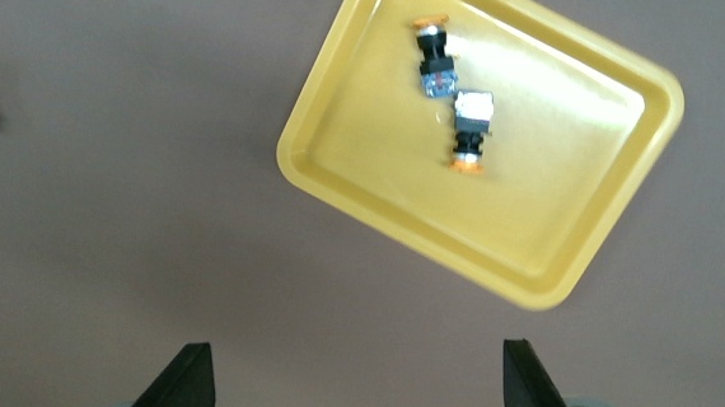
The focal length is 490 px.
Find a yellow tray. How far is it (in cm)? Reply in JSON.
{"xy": [586, 113], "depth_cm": 48.5}
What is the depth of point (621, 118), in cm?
48.2
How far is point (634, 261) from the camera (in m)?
0.50
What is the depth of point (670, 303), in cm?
50.7
